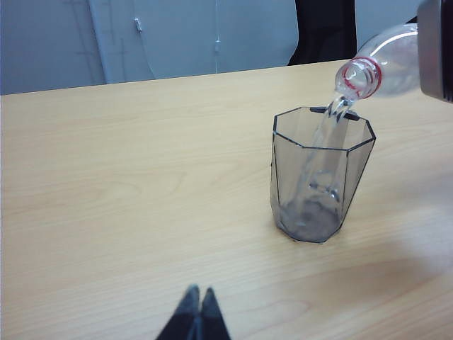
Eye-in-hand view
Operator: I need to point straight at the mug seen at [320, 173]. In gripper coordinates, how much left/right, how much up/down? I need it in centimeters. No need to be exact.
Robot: right: 7 / down: 4
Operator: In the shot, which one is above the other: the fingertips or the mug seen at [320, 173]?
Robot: the mug seen at [320, 173]
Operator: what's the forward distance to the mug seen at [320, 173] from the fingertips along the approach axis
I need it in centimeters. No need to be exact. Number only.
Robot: 15
